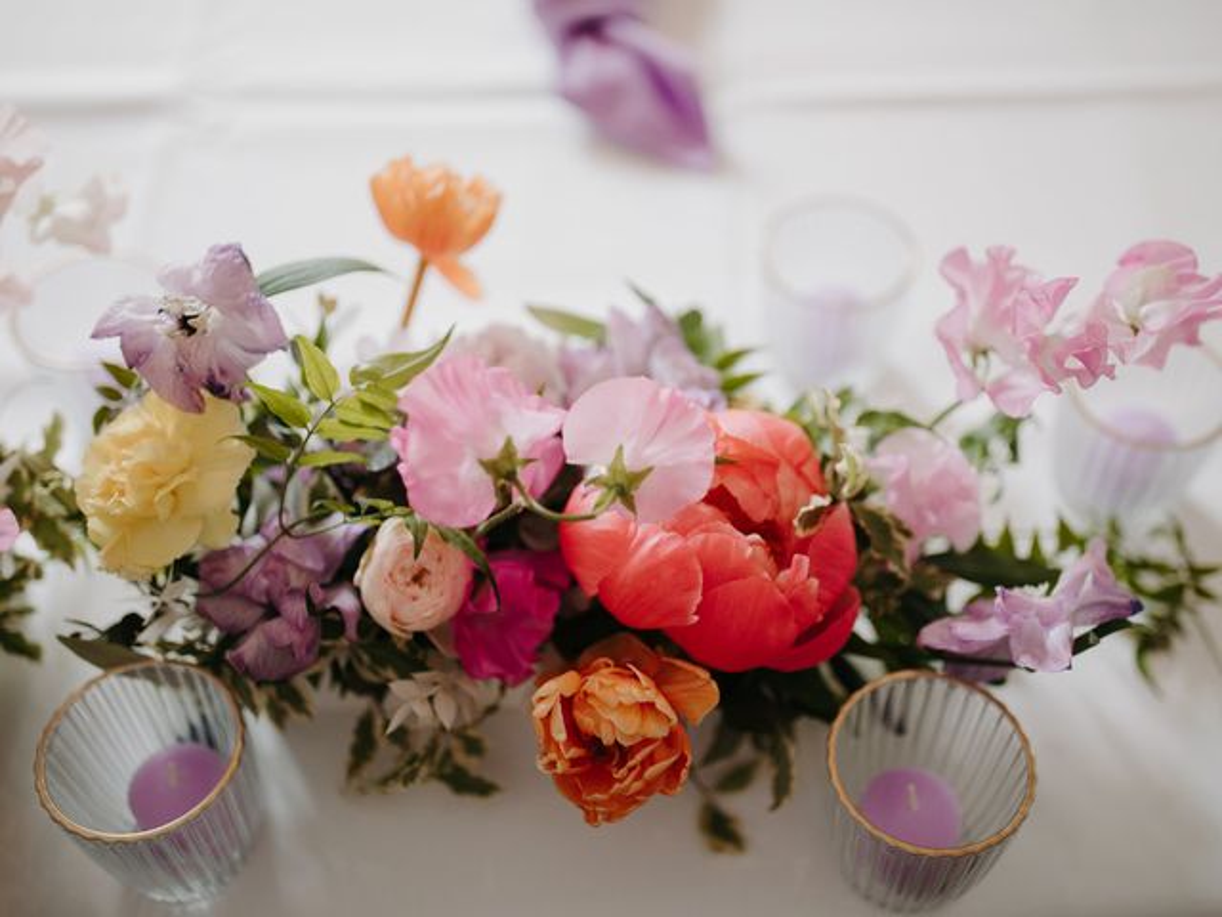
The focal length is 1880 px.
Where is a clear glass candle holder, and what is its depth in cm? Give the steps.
Location: (115, 759)
Edges: (94, 679), (214, 895)
Size in pixels = √((214 − 94)² + (895 − 679)²) = 247 px
Actual size ≈ 8.8 cm
Distance from the camera = focal length × actual size ÷ size in pixels = 1880 × 8.8 ÷ 247 = 67.0 cm
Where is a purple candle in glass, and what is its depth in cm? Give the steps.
Location: (913, 807)
Edges: (865, 788), (961, 828)
Size in pixels = √((961 − 865)² + (828 − 788)²) = 104 px
Actual size ≈ 3.8 cm
Distance from the camera = focal length × actual size ÷ size in pixels = 1880 × 3.8 ÷ 104 = 68.7 cm
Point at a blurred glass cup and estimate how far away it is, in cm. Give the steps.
Location: (833, 287)
Edges: (814, 386), (850, 197)
Size in pixels = √((850 − 814)² + (386 − 197)²) = 192 px
Actual size ≈ 8.8 cm
Distance from the camera = focal length × actual size ÷ size in pixels = 1880 × 8.8 ÷ 192 = 86.2 cm
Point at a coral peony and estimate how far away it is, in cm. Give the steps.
Location: (732, 556)
Edges: (571, 564), (854, 553)
Size in pixels = √((854 − 571)² + (564 − 553)²) = 283 px
Actual size ≈ 9.0 cm
Distance from the camera = focal length × actual size ÷ size in pixels = 1880 × 9.0 ÷ 283 = 59.8 cm
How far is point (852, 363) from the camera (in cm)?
82.5
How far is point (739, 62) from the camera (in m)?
0.97
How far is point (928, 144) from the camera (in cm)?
93.5
